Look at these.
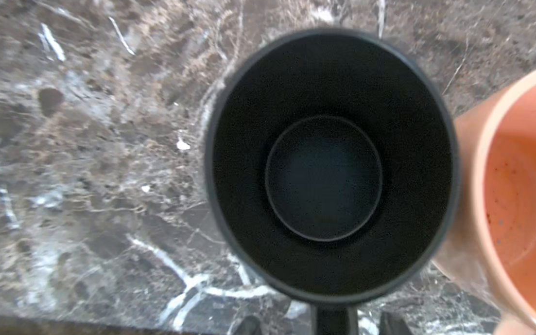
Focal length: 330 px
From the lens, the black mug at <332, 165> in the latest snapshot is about 19 cm away.
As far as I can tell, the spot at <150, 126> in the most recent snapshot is 21 cm from the camera.
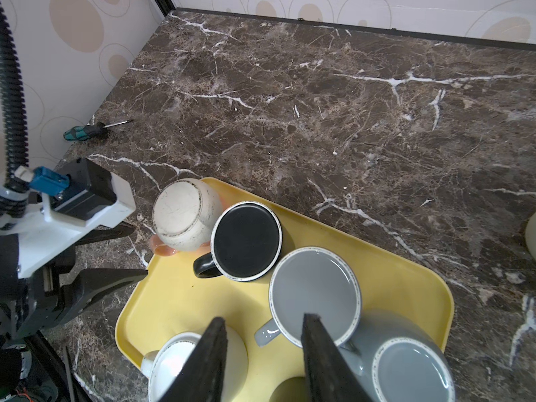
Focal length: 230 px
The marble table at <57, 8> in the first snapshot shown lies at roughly 23 cm from the camera.
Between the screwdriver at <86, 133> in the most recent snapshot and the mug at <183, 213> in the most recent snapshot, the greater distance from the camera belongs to the screwdriver.
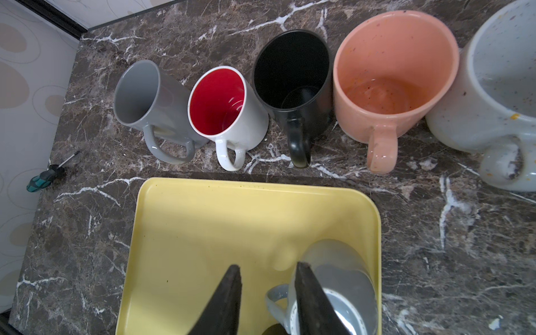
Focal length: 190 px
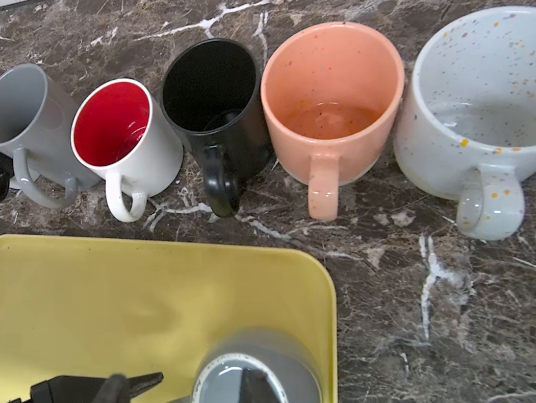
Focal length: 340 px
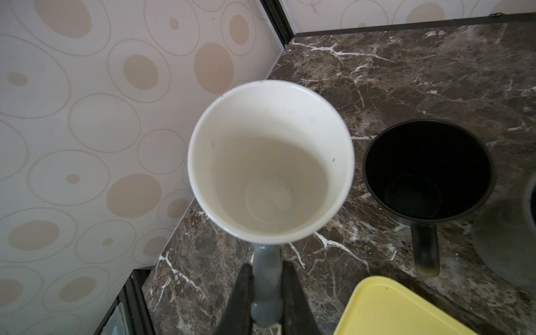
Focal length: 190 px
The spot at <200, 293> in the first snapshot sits 20 cm from the camera.
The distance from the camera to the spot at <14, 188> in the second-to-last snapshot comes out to 37 cm.
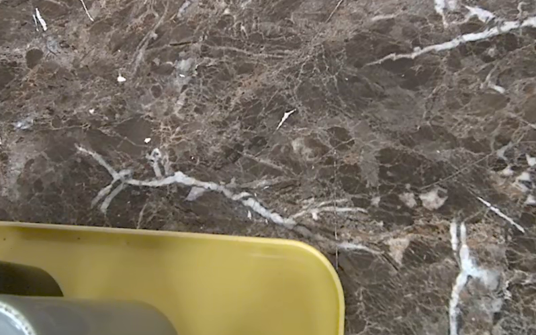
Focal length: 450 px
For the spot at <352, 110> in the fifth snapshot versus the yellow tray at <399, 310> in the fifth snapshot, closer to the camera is the yellow tray at <399, 310> in the fifth snapshot.
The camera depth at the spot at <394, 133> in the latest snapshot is 29 cm.
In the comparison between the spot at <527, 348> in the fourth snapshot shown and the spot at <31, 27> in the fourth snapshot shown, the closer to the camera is the spot at <527, 348> in the fourth snapshot shown.
